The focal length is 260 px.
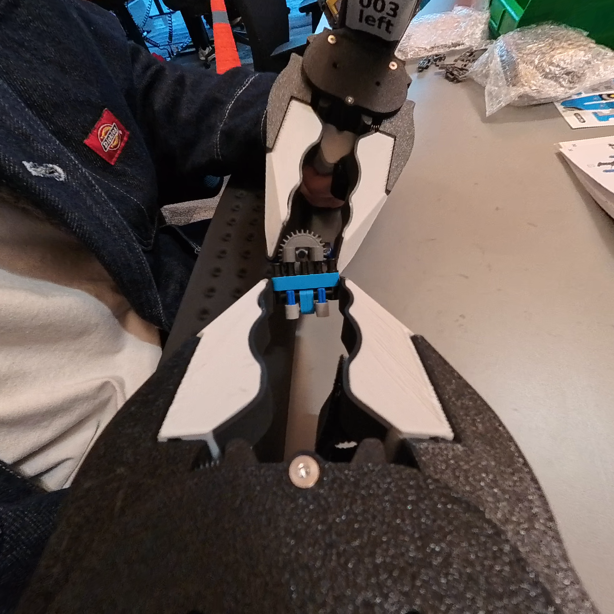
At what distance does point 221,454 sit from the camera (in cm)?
6.6

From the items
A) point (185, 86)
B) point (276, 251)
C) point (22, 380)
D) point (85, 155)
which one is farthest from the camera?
point (185, 86)

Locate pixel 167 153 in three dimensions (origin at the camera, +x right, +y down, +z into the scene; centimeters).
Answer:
(-17.4, -19.1, 31.9)

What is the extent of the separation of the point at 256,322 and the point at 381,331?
4.7 centimetres

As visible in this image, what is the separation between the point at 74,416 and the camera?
20.0 centimetres

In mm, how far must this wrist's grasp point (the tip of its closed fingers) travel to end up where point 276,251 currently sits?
27

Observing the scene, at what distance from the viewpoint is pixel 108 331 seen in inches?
8.95

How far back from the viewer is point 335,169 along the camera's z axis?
0.656 feet

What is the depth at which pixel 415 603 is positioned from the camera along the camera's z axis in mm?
37

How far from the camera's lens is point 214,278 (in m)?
0.23

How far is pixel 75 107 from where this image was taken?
7.70 inches

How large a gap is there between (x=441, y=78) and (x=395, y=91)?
0.33 meters

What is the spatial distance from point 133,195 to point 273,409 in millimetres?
217

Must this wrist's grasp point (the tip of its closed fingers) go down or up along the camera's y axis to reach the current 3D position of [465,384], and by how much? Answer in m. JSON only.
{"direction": "down", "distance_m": 0.038}

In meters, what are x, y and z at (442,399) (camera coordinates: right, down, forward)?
(0.037, 0.025, 0.070)

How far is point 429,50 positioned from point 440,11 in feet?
0.72

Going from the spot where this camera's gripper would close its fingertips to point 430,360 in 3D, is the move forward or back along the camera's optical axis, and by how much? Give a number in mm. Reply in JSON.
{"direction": "back", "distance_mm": 70}

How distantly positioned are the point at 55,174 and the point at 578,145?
1.490 feet

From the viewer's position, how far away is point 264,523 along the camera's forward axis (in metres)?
0.04

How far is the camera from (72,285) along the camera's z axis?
210mm

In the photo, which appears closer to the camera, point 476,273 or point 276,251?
point 276,251

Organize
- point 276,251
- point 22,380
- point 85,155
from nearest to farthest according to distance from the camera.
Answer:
1. point 276,251
2. point 22,380
3. point 85,155

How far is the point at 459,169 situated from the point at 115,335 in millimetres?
387

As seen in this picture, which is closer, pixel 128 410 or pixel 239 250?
pixel 128 410

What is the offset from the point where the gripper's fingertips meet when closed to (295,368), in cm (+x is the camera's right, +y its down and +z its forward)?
(-0.8, 6.3, 4.8)

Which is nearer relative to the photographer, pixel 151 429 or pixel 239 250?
pixel 151 429

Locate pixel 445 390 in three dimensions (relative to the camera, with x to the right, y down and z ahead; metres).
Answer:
(0.039, 0.024, 0.073)
